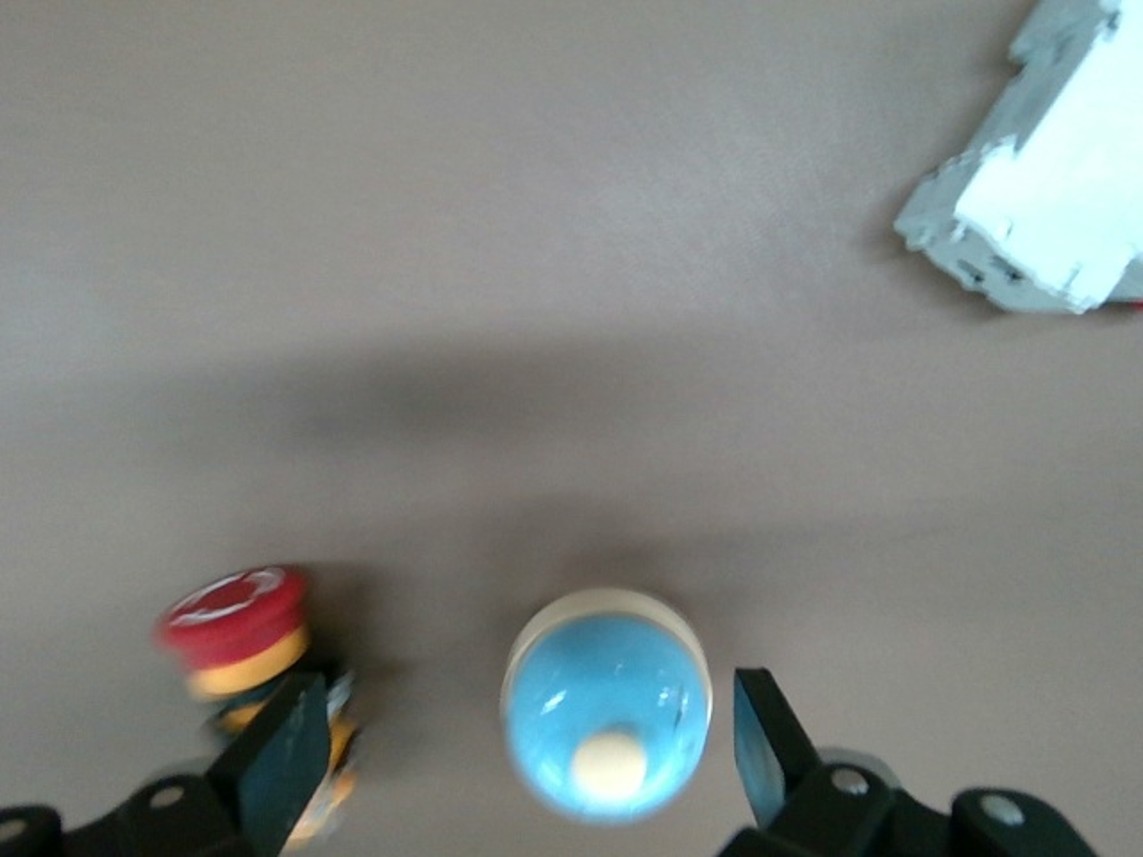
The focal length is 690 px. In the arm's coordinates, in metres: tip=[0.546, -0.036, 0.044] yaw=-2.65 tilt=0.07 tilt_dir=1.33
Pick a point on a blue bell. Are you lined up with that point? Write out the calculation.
Blue bell: pixel (606, 702)
Spot straight below the gripper: (547, 594)
Error right in the picture ≈ 0.018 m
Error up in the picture ≈ -0.017 m
Picture right, in the arm's axes = (cos(yaw), sin(yaw)) = (cos(-2.65), sin(-2.65)) = (-0.882, -0.472)
Picture up, in the arm's axes = (-sin(yaw), cos(yaw)) = (0.472, -0.882)
Move = error right · picture right + error up · picture up = 0.018 · (-0.882, -0.472) + (-0.017) · (0.472, -0.882) = (-0.024, 0.006) m
Goal = tip + move = (0.546, -0.036) + (-0.024, 0.006) = (0.522, -0.030) m
Length of the move = √((-0.024)² + 0.006²) = 0.025 m
Lined up (within 0.02 m)? 0.025 ≥ 0.02, so no
